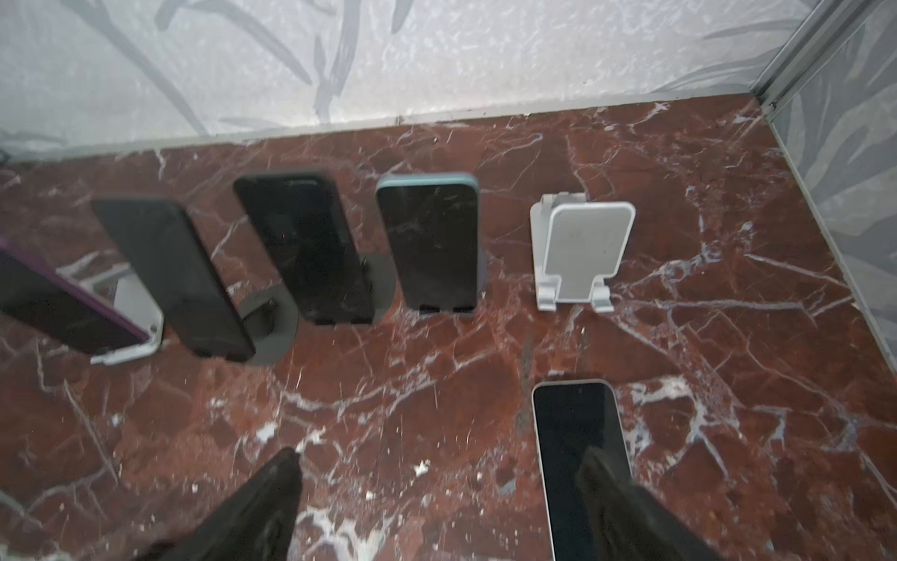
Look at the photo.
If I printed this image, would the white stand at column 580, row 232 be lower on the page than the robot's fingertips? No
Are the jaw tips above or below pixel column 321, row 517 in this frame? Above
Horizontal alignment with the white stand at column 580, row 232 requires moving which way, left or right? Right
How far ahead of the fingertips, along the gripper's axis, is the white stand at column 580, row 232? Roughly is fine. Roughly 19 cm
